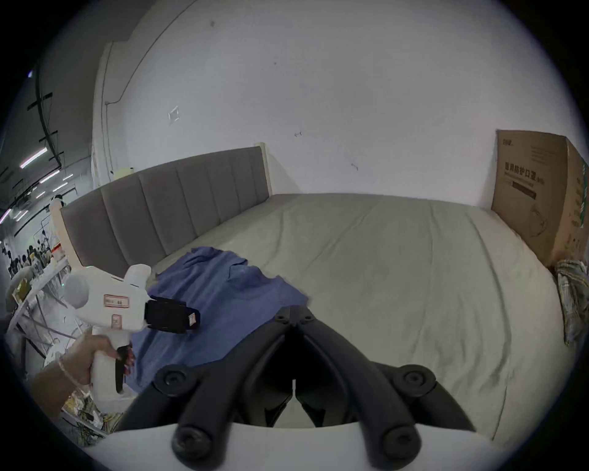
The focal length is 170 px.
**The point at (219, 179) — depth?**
~77.4 cm

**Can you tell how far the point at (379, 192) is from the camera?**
~91.7 cm

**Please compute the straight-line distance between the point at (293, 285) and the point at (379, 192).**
~82.3 cm

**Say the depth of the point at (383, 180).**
~87.4 cm

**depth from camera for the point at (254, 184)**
~101.8 cm

